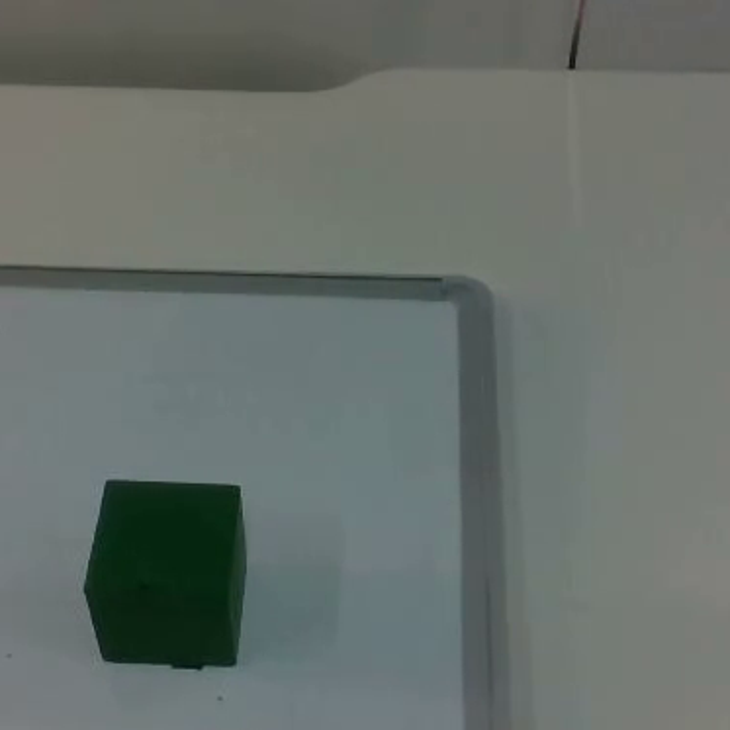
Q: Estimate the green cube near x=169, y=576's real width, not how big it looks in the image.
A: 57 millimeters wide.
